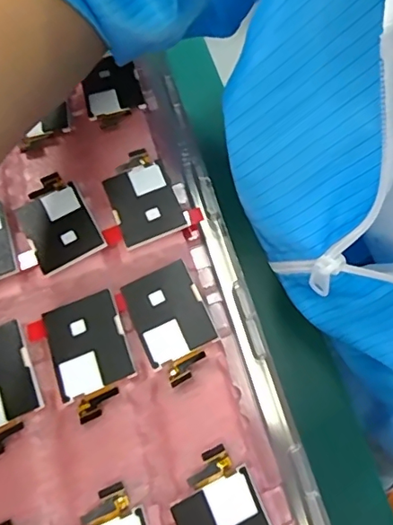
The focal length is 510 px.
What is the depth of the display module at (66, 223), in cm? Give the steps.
Edge pixels: (41, 178), (82, 258)
Physical size ≈ 4.9 cm
Size in pixels = √((82 − 41)² + (258 − 178)²) = 90 px
Distance from the camera = focal length × physical size ÷ size in pixels = 510 × 4.9 ÷ 90 = 27.8 cm
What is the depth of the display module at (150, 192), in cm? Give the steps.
Edge pixels: (129, 154), (162, 236)
Physical size ≈ 4.9 cm
Size in pixels = √((162 − 129)² + (236 − 154)²) = 88 px
Distance from the camera = focal length × physical size ÷ size in pixels = 510 × 4.9 ÷ 88 = 28.4 cm
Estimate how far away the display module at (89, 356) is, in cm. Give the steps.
Edge pixels: (67, 304), (99, 415)
Physical size ≈ 5.6 cm
Size in pixels = √((99 − 67)² + (415 − 304)²) = 116 px
Distance from the camera = focal length × physical size ÷ size in pixels = 510 × 5.6 ÷ 116 = 24.6 cm
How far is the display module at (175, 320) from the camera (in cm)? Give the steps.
Edge pixels: (148, 274), (185, 356)
Physical size ≈ 4.5 cm
Size in pixels = √((185 − 148)² + (356 − 274)²) = 90 px
Distance from the camera = focal length × physical size ÷ size in pixels = 510 × 4.5 ÷ 90 = 25.5 cm
